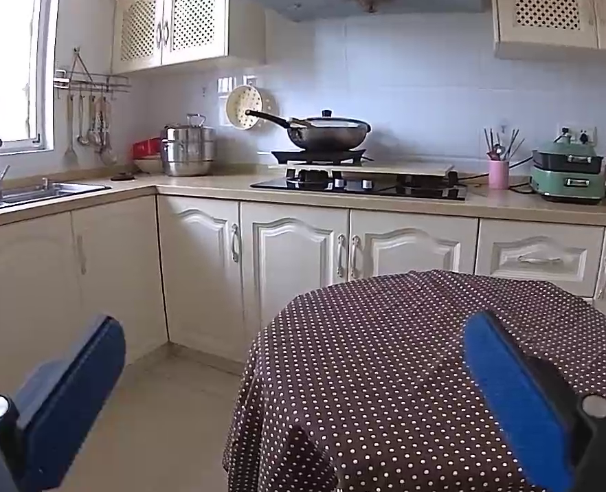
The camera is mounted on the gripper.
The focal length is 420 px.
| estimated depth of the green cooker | 1.1 metres |
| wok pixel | <331, 136> |
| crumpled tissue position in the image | no crumpled tissue in view |
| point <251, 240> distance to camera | 1.5 metres |
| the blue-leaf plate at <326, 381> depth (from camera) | no blue-leaf plate visible |
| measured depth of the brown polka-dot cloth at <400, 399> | 0.4 metres |
